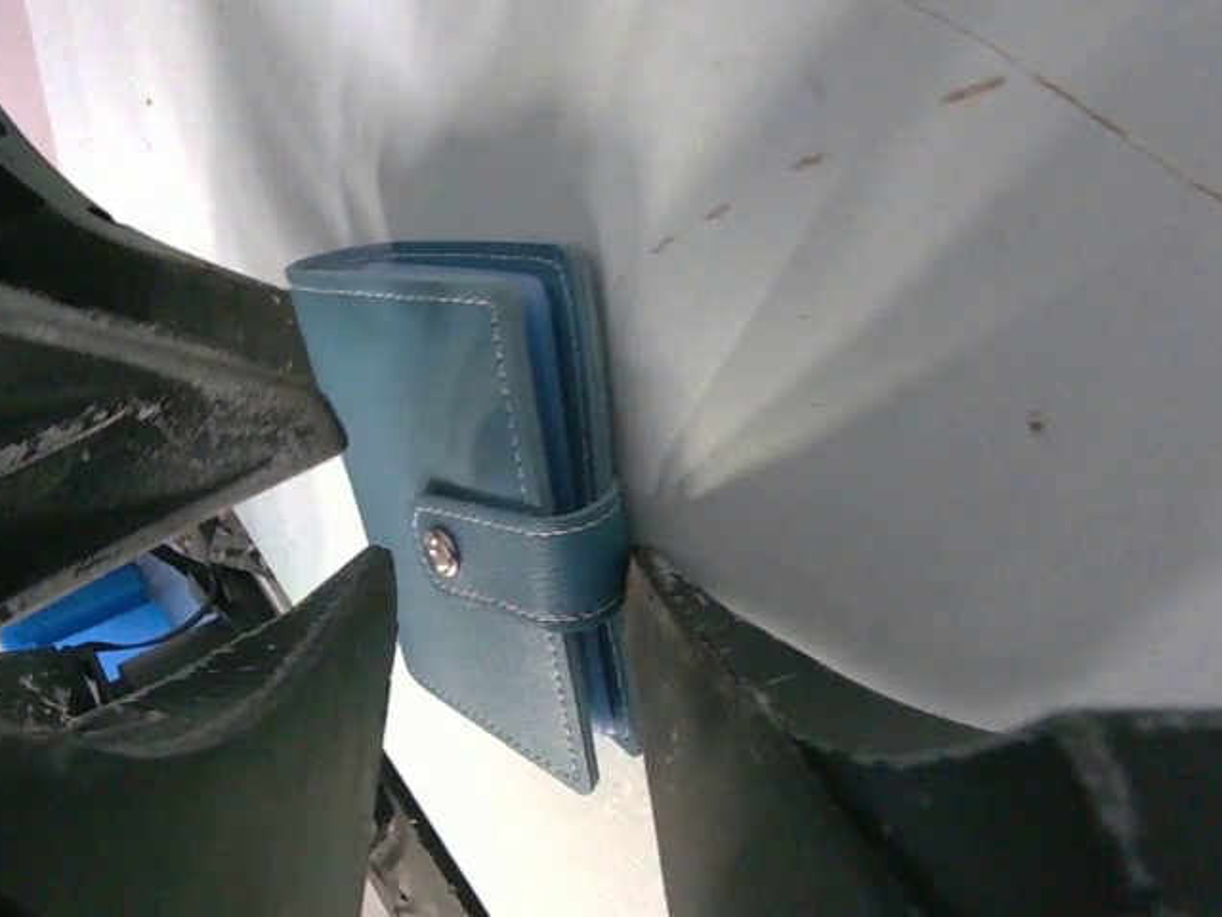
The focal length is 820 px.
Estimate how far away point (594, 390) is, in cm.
13.1
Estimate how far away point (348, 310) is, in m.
0.150
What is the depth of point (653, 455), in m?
0.134
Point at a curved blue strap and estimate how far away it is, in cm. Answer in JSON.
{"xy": [543, 562], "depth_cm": 13.5}
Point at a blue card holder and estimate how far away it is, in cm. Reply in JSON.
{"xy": [453, 325], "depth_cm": 12.9}
